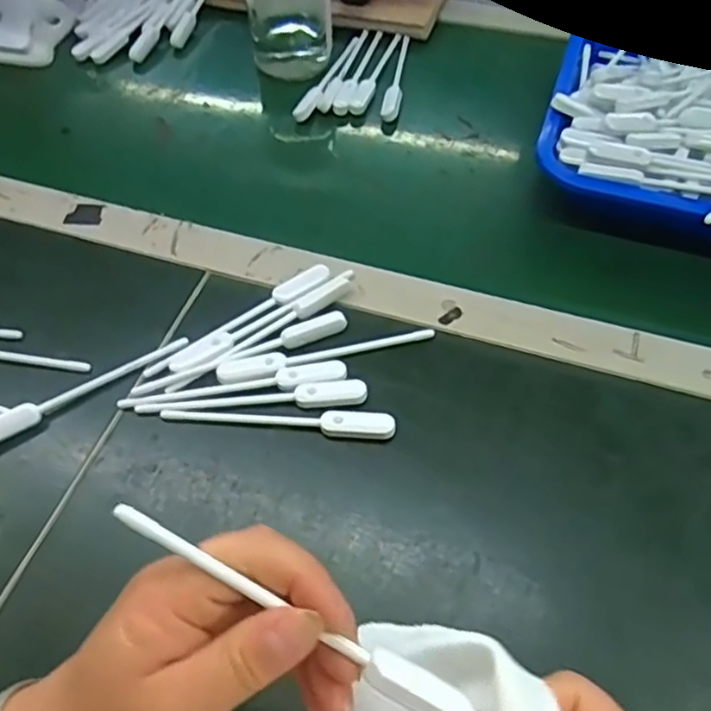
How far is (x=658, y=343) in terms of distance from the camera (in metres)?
0.43

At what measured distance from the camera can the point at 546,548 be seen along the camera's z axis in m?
0.35

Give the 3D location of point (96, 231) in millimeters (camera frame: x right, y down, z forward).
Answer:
(-198, -94, 502)

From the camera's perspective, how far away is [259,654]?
0.697ft

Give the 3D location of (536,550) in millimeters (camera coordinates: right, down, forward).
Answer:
(97, 105, 355)

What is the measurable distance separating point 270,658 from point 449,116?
501 millimetres

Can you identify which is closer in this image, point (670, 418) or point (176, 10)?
point (670, 418)

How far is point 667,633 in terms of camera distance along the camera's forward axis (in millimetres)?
327

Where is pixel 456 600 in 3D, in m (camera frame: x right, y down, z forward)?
(0.053, 0.128, 0.344)

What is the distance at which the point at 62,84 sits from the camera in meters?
0.66

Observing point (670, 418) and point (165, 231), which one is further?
point (165, 231)

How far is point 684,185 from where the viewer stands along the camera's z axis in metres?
0.47

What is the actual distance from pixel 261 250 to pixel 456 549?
257 millimetres

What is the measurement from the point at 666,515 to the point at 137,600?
0.928 feet

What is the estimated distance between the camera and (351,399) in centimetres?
40.8

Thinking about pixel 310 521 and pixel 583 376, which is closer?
pixel 310 521

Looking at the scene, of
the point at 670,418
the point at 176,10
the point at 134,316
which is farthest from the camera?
the point at 176,10

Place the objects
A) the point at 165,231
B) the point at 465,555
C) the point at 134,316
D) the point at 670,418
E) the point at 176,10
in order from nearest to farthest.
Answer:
the point at 465,555, the point at 670,418, the point at 134,316, the point at 165,231, the point at 176,10

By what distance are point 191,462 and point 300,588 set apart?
18.9 centimetres

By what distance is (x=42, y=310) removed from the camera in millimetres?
456

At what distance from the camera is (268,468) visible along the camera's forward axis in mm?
387

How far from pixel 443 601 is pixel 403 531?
0.04 m

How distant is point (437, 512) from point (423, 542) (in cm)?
1.9
